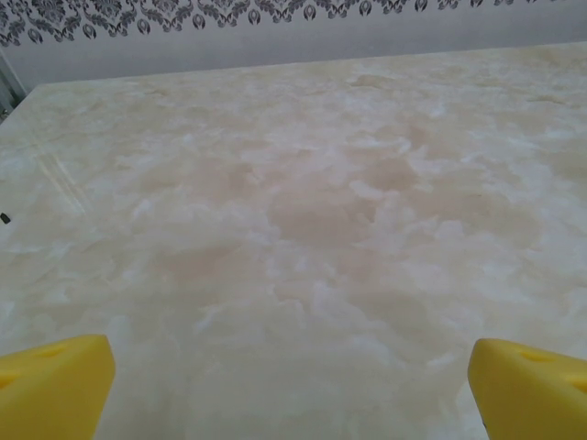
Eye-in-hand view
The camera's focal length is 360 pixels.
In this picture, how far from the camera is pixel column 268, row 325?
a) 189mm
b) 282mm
a) 189mm

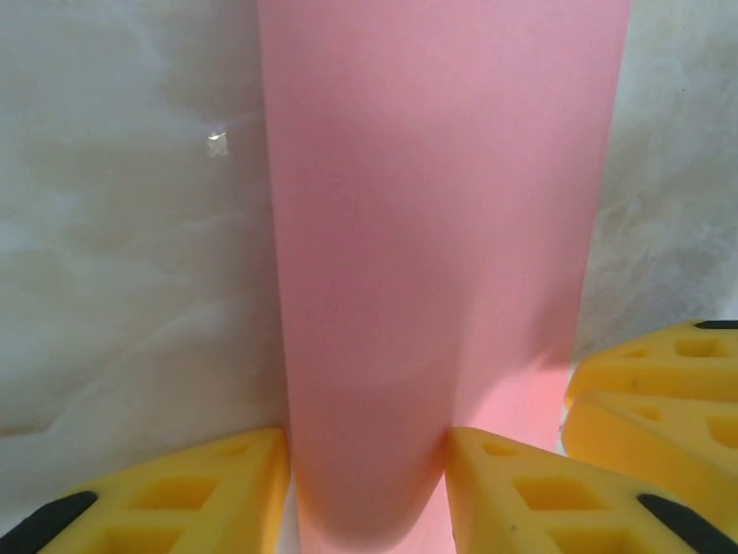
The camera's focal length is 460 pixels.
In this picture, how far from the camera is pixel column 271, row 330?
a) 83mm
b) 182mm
a) 83mm

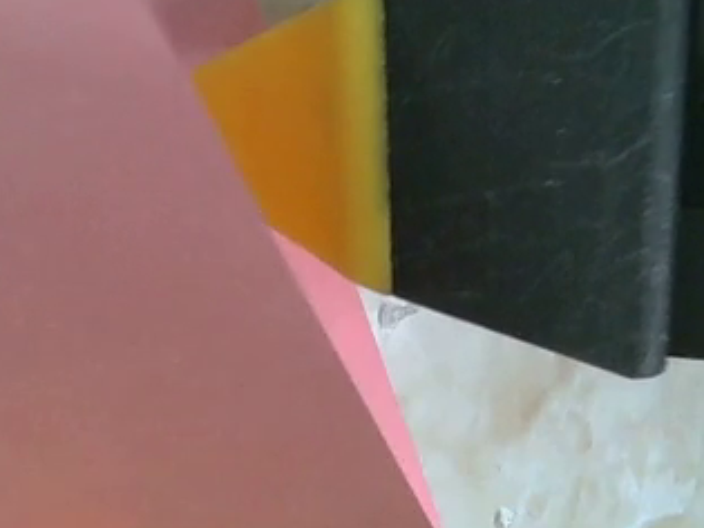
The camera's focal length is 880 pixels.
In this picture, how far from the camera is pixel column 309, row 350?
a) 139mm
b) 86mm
b) 86mm

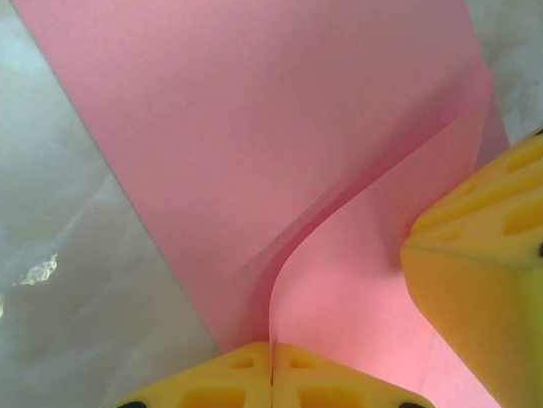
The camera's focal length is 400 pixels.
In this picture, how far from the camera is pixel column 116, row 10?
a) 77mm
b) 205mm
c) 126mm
a) 77mm

